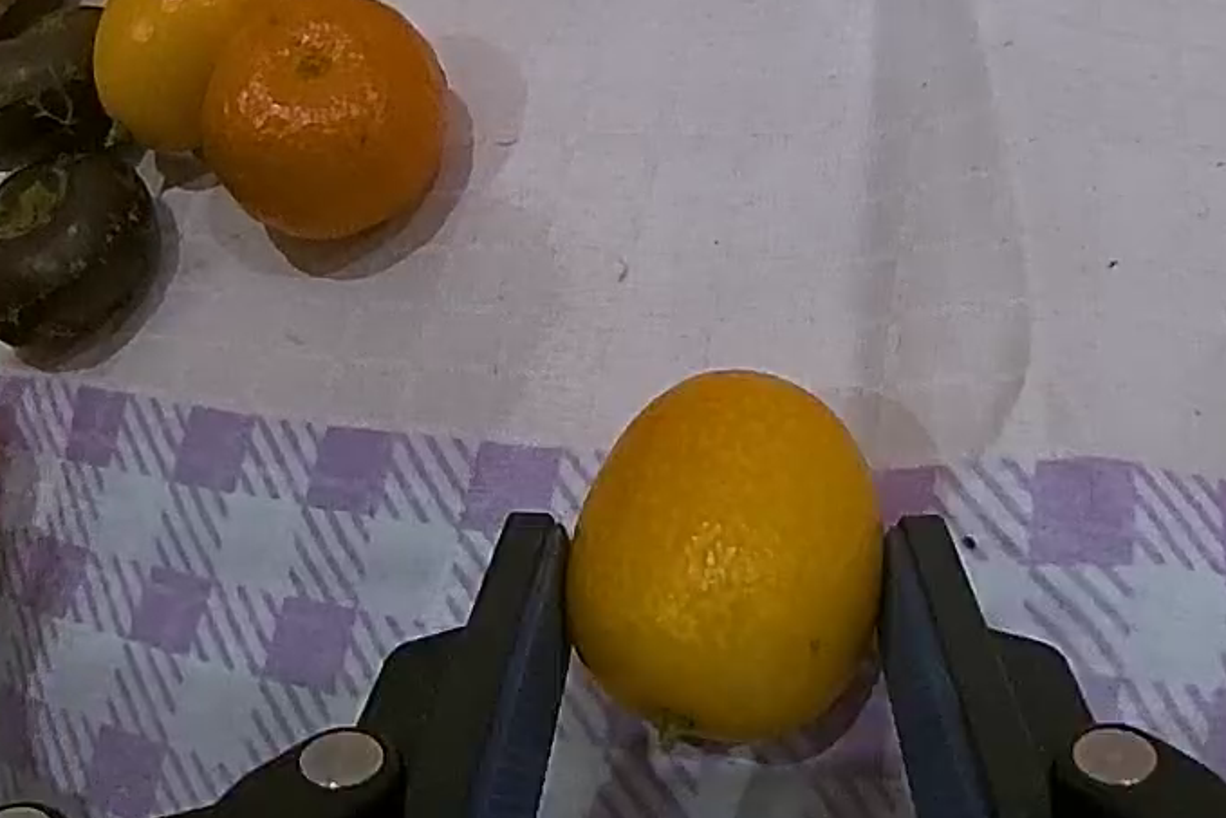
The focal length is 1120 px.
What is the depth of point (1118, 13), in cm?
16.7
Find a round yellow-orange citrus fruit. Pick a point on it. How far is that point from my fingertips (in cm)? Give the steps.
Where the fingertips would meet: pixel (728, 570), depth: about 12.9 cm
Round yellow-orange citrus fruit: pixel (723, 566), depth: about 10.3 cm
Ahead = object depth - fingertip depth = 10.3 - 12.9 = -2.6 cm
Right of the fingertips: about -0.1 cm
Down from the fingertips: about -0.8 cm
Distance = sqrt(ahead^2 + right^2 + down^2) = sqrt((-2.6)^2 + (-0.1)^2 + (-0.8)^2) = 2.7 cm
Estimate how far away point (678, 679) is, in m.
0.102
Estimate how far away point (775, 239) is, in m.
0.158
